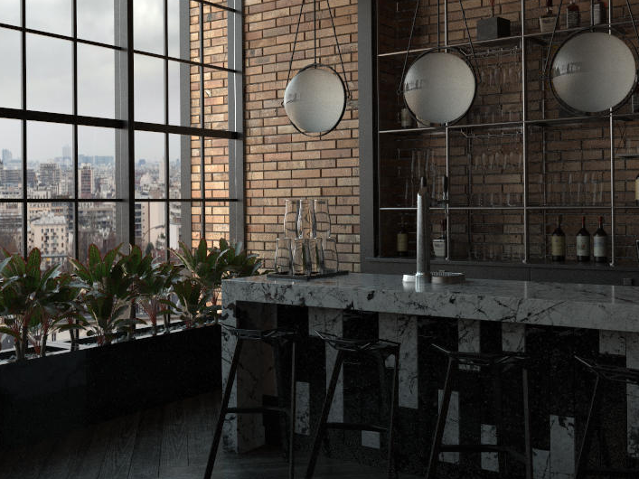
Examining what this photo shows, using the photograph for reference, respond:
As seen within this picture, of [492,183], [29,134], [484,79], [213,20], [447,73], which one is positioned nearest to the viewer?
[447,73]

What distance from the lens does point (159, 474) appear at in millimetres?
3922

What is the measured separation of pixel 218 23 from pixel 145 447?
356 cm

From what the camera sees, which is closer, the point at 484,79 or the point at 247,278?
the point at 247,278

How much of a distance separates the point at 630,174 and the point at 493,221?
1013 mm

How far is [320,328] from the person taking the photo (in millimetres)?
4120

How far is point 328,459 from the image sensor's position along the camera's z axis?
13.5ft

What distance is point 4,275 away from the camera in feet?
14.8

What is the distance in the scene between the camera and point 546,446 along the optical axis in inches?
136

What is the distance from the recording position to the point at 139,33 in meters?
5.77

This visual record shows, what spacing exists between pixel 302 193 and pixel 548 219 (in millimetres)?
1887

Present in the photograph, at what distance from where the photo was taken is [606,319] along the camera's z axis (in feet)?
10.1

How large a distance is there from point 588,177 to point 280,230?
246cm

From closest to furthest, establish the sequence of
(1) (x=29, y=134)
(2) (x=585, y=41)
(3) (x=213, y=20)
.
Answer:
1. (2) (x=585, y=41)
2. (1) (x=29, y=134)
3. (3) (x=213, y=20)

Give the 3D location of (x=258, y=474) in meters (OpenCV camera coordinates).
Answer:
(-0.29, 1.12, 3.89)

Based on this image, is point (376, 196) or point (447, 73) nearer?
point (447, 73)

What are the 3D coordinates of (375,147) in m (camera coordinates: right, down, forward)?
(0.42, -0.68, 5.93)

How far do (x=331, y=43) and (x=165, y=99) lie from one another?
1.33 metres

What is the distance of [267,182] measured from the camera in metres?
6.50

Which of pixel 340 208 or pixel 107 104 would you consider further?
pixel 340 208

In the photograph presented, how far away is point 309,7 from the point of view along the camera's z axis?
6188 millimetres

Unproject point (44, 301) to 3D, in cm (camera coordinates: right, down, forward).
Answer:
(-157, 35, 461)

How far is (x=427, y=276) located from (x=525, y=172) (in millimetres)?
1723
